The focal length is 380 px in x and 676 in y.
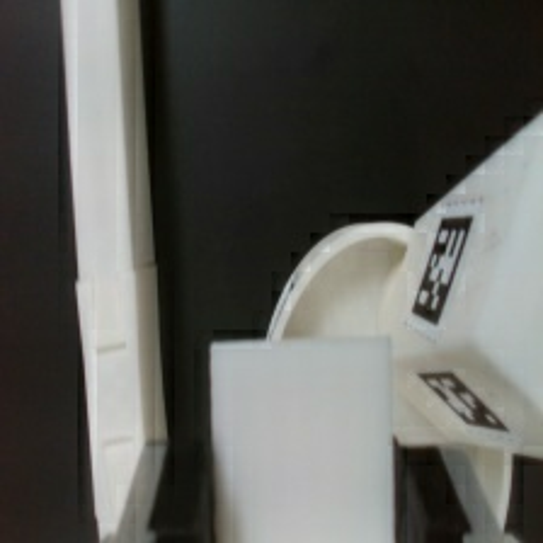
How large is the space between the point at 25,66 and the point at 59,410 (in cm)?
8.8

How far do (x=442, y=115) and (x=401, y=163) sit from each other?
0.89 inches

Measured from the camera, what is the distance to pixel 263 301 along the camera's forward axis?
17.8 centimetres

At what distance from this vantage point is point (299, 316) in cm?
15.1

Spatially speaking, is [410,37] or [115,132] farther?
[410,37]

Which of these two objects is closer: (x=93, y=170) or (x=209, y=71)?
(x=93, y=170)

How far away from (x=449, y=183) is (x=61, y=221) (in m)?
0.18

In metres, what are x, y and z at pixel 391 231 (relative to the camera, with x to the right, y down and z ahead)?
(0.050, -0.009, 0.164)

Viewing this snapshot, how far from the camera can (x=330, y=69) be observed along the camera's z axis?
0.18 m

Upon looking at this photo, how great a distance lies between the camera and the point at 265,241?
0.582ft

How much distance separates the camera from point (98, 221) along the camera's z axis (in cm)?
14.5

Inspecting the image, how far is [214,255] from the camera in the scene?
177 millimetres

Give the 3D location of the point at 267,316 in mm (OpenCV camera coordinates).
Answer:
(-4, 13, 179)

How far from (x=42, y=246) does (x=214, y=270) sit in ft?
0.25

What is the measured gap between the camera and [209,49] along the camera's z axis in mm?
174

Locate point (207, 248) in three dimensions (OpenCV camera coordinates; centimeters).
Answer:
(-3.1, -0.5, 17.7)

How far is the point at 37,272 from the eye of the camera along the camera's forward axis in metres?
0.17

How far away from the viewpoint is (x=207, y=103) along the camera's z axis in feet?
0.57

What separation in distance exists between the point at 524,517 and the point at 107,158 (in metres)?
0.21

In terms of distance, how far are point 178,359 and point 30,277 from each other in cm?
6.9

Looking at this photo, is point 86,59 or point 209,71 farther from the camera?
point 209,71
